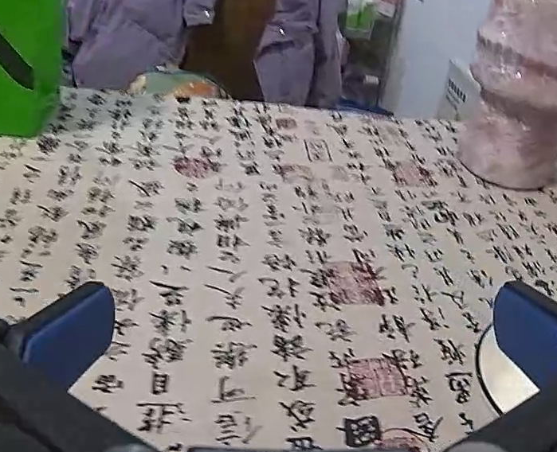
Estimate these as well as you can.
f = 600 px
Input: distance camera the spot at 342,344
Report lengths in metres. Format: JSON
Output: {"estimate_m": 0.385}
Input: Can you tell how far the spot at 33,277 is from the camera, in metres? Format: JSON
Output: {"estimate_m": 0.390}
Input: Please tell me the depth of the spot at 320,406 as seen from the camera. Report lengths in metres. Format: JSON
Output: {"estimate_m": 0.338}
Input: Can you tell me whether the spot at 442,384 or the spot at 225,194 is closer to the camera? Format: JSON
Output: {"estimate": "spot at 442,384"}
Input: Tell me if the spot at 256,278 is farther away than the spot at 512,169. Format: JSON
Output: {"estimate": false}
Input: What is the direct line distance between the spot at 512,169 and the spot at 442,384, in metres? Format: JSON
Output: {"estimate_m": 0.313}
